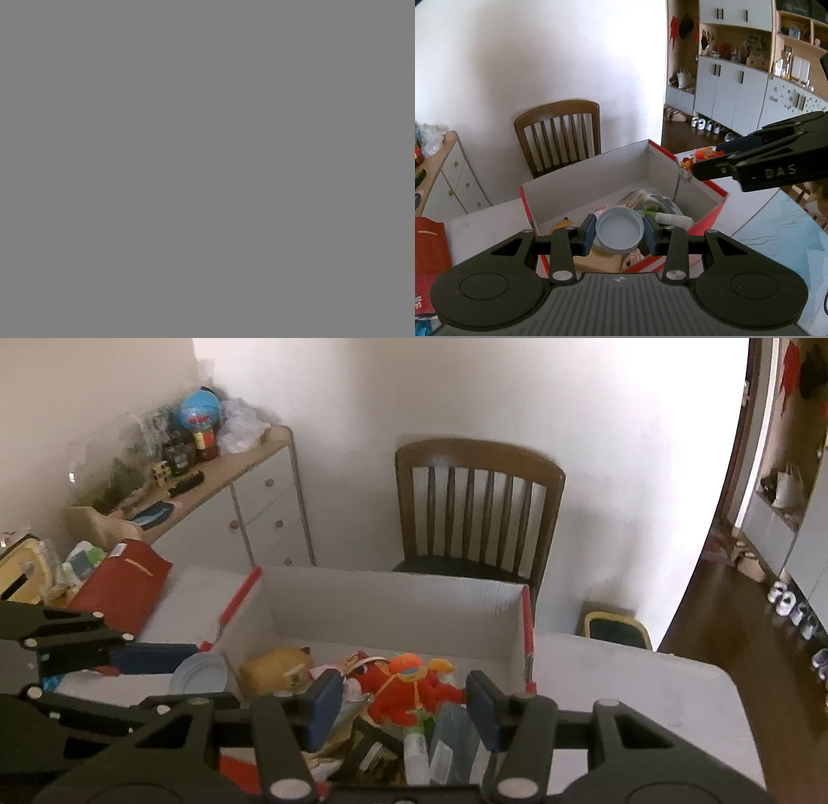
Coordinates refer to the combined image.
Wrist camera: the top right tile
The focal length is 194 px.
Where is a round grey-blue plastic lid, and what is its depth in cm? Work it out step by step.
Location: (620, 231)
Endpoints: (616, 254), (623, 206)
Span in the image = sqrt((623 - 616)^2 + (254 - 206)^2) = 49 px
Real span: about 3.8 cm
Distance = focal length * real span / span in the image = 194 * 3.8 / 49 = 15.0 cm
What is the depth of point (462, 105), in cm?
67.8
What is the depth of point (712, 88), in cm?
203.0
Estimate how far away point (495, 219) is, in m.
0.366
